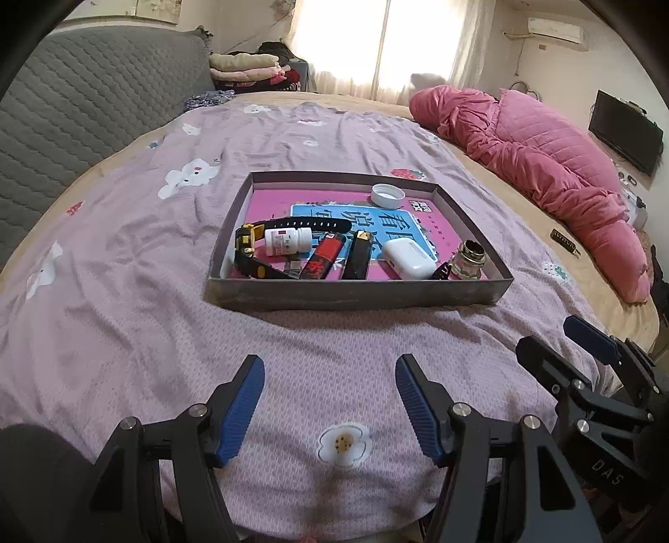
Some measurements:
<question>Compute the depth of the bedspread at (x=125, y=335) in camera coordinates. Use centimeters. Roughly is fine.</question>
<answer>It's 18 centimeters away.</answer>
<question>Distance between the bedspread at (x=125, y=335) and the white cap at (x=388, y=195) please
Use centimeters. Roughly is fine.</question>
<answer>Roughly 39 centimeters.</answer>
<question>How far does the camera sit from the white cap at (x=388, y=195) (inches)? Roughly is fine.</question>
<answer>It's roughly 15 inches from the lens.</answer>
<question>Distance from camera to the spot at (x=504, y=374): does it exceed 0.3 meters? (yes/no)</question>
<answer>no</answer>
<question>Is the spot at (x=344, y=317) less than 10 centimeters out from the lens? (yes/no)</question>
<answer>no</answer>
